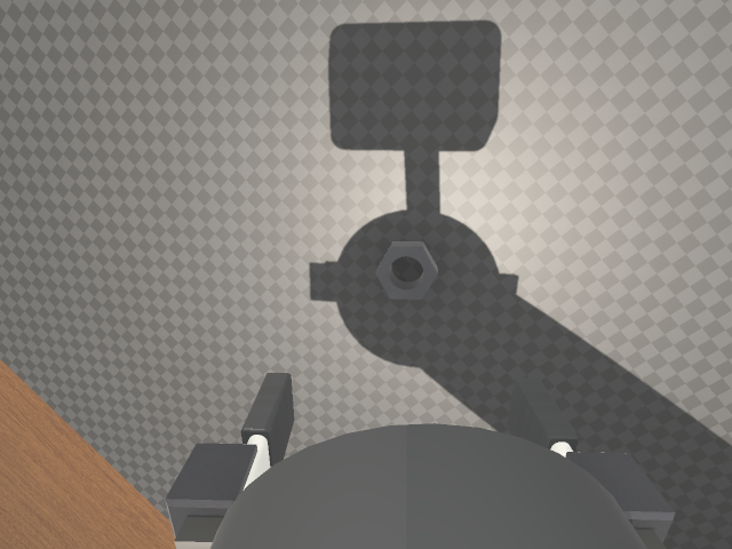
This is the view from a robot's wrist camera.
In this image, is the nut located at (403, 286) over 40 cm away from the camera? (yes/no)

no

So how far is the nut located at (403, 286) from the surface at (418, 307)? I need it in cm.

The real-world distance between the nut located at (403, 286) and the surface at (418, 307) is approximately 2.2 cm.

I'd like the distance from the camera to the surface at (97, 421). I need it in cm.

The camera is separated from the surface at (97, 421) by 31.4 cm.

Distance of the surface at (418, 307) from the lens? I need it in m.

Seen from the camera, the surface at (418, 307) lies at a depth of 0.241 m.

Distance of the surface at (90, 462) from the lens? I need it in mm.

From where the picture was taken, the surface at (90, 462) is about 1486 mm away.

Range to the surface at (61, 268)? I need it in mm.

The surface at (61, 268) is at a depth of 280 mm.

